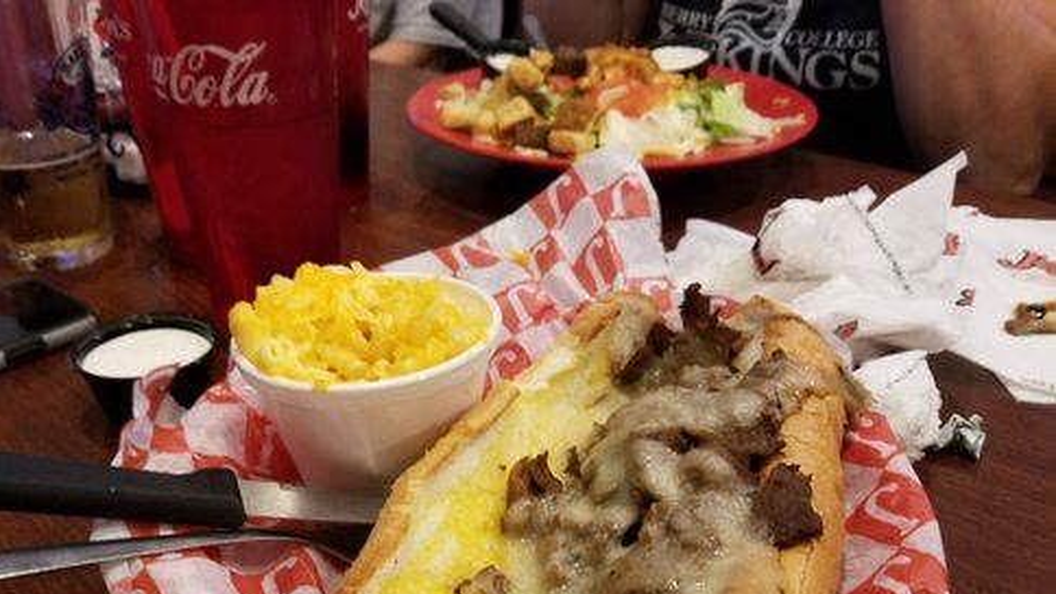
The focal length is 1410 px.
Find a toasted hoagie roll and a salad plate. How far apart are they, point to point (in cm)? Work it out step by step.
Toasted hoagie roll: pixel (612, 533), depth ≈ 48.3 cm
Salad plate: pixel (638, 127), depth ≈ 82.6 cm
Offset in the image plane ≈ 21.9 cm
Depth offset = 82.6 - 48.3 = 34.3 cm
Straight-line distance = √(offset in the image plane² + depth offset²) = √(21.9² + 34.3²) = 40.7 cm
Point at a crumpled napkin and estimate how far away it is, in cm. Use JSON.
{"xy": [854, 282], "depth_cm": 63.5}
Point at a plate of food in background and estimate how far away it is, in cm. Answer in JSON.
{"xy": [614, 108], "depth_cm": 84.0}
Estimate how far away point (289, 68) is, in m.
0.583
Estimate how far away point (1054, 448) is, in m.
0.573
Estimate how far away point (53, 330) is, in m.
0.644
